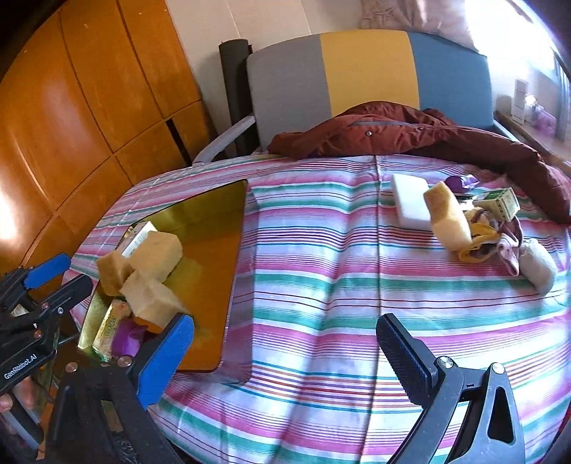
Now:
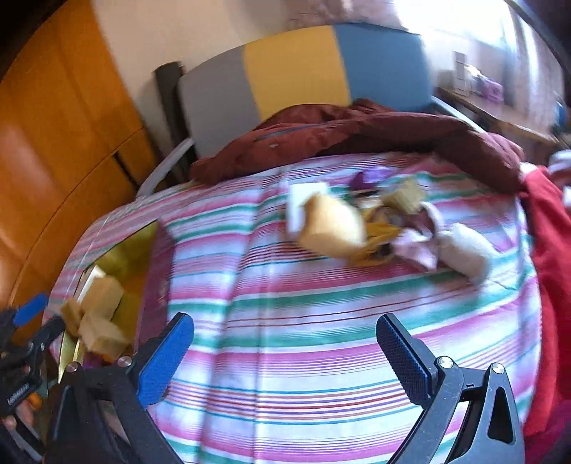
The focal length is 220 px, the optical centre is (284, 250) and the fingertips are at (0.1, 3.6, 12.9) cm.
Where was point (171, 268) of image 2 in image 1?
[256, 234]
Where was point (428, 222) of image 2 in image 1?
[517, 231]
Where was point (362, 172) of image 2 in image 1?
[455, 176]
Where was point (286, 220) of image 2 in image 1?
[396, 206]
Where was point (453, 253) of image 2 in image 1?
[530, 262]
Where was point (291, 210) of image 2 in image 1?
[399, 197]
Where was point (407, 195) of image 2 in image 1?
[506, 203]
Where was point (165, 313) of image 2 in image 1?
[252, 282]
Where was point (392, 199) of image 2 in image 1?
[492, 204]
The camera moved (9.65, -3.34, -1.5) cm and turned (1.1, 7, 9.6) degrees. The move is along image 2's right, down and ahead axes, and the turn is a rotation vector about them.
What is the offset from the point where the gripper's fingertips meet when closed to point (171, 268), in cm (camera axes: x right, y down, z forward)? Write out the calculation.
In image 1: (256, 234)
Lens distortion: too large to triangulate
Depth by eye ~ 30.1 cm
Right of the camera ~ -17.2 cm
Down from the camera ~ 2.8 cm
Offset = (right, down, depth) - fingertips = (-17.2, 2.8, 30.1) - (0.1, 3.6, 12.9) = (-17.3, -0.8, 17.2) cm
If I closed now, would that point be between the fingertips? no
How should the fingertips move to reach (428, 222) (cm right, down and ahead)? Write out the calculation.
In image 1: (517, 231)
Lens distortion: too large to triangulate
Depth by eye ~ 19.7 cm
Right of the camera ~ 15.3 cm
Down from the camera ~ -2.9 cm
Offset = (right, down, depth) - fingertips = (15.3, -2.9, 19.7) - (0.1, 3.6, 12.9) = (15.2, -6.5, 6.8) cm
If I closed now, would that point be between the fingertips? no
